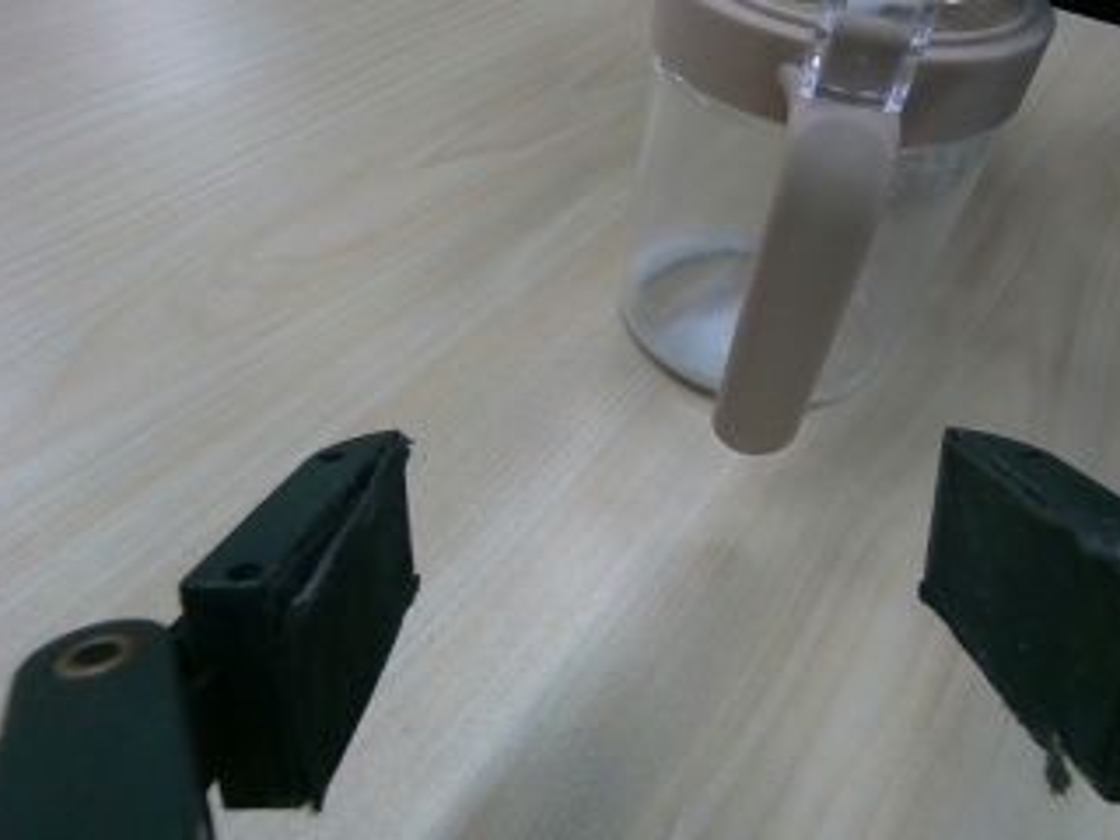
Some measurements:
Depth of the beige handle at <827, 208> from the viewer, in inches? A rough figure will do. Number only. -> 5
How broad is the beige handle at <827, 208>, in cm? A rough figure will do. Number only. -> 2
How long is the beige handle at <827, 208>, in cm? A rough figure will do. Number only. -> 7
